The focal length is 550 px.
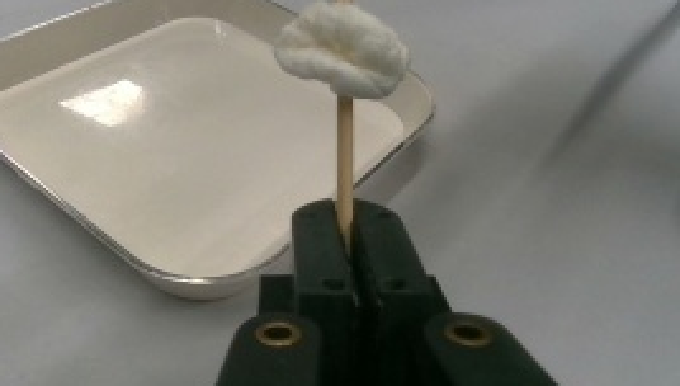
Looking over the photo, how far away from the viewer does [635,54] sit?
34.4cm

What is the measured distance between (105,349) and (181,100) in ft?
0.38

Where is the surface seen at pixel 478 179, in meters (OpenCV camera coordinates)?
(0.056, -0.005, 0.232)

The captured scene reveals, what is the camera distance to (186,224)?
18.2 cm

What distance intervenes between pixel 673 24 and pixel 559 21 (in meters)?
0.09

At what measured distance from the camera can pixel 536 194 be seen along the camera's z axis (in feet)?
0.76

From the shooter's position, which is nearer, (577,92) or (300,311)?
(300,311)

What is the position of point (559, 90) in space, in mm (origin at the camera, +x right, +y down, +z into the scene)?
(112, -52, 297)

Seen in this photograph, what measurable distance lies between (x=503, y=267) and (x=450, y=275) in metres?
0.02

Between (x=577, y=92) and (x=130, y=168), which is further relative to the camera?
(x=577, y=92)

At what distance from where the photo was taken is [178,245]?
0.574 feet

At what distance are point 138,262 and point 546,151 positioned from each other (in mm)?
186

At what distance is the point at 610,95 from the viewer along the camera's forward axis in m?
0.30

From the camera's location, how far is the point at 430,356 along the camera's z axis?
68 mm

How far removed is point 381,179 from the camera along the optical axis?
221 mm

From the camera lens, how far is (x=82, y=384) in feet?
0.45

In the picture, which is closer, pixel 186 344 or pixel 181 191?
pixel 186 344
